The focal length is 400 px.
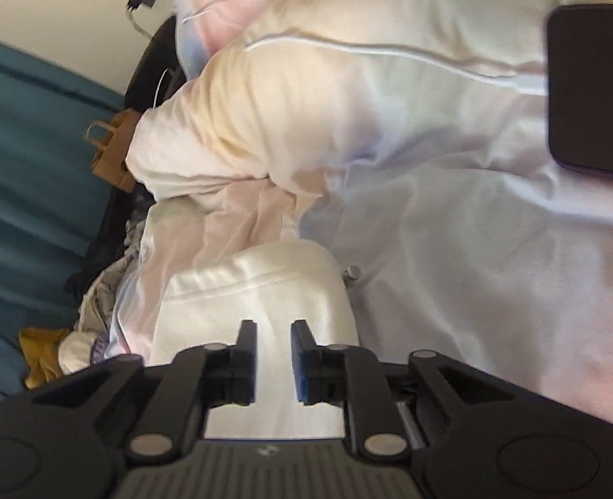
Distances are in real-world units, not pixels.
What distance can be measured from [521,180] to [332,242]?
0.145m

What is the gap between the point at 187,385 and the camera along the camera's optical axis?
7.6cm

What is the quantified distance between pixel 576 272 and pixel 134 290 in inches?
19.26

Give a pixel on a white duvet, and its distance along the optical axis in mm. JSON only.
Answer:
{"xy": [371, 78], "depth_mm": 214}

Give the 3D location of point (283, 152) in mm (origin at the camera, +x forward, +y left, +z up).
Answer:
(299, 17, 73)

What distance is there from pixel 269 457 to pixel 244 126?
317mm

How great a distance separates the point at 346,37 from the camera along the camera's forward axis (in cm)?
20.6

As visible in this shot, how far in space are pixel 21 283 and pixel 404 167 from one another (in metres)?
1.532

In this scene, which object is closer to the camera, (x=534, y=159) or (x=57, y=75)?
(x=534, y=159)

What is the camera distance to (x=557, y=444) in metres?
0.052

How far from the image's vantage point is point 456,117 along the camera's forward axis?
0.201 meters

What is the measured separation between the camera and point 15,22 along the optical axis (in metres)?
1.137

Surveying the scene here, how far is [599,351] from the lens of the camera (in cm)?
11.8

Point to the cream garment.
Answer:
[263, 288]

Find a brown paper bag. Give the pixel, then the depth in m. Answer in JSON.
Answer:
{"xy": [113, 148], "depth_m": 1.295}

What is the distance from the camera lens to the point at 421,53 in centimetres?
18.2

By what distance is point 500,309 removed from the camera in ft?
0.527

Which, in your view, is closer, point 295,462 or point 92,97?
point 295,462

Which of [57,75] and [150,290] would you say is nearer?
[150,290]

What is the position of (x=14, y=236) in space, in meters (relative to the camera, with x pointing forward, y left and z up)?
(1.259, 1.124, 0.043)
